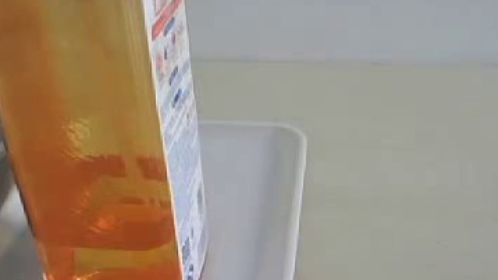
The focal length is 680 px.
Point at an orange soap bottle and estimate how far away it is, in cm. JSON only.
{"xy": [75, 3], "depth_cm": 26.2}
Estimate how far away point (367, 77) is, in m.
0.651
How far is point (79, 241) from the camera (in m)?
0.337
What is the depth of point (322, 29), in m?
0.655
